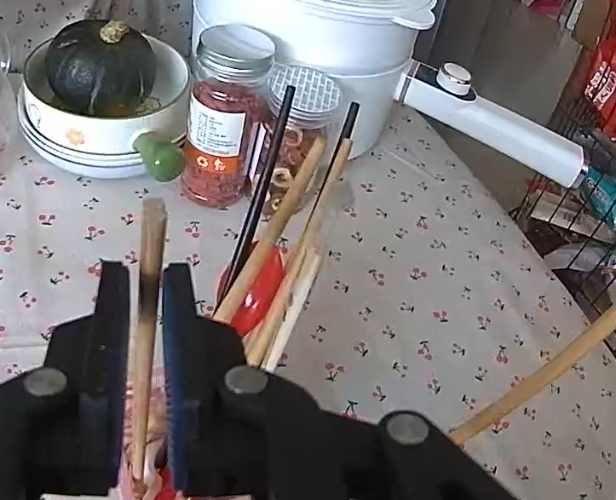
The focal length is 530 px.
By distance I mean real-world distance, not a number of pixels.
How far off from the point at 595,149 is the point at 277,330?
0.524 meters

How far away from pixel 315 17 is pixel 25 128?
0.264 m

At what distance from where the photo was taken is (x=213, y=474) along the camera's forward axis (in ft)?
0.241

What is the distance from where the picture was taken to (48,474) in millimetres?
67

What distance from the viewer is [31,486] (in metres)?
0.060

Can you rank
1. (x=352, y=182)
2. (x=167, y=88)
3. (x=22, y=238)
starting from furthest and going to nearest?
(x=352, y=182), (x=167, y=88), (x=22, y=238)

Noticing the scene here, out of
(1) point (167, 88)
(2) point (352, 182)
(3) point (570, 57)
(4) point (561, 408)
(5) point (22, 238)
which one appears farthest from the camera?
(3) point (570, 57)

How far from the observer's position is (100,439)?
0.071m

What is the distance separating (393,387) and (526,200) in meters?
0.407

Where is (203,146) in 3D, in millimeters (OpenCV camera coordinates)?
(-82, -81, 401)

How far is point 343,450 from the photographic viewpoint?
7.6 cm

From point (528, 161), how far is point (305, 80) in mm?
241

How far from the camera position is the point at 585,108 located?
543 millimetres

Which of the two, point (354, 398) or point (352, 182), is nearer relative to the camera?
point (354, 398)

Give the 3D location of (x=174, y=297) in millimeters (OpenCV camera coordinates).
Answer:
(-27, 10, 105)

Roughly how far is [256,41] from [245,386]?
34.0 cm

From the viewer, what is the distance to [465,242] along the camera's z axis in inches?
19.93

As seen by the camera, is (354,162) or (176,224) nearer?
(176,224)

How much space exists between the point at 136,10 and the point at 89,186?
0.355 metres

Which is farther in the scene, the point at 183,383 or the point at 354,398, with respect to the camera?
the point at 354,398

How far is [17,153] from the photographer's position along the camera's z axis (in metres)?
0.419

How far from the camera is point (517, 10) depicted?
2.242 m

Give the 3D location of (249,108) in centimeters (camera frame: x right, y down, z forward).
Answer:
(-4.3, -10.5, 38.1)
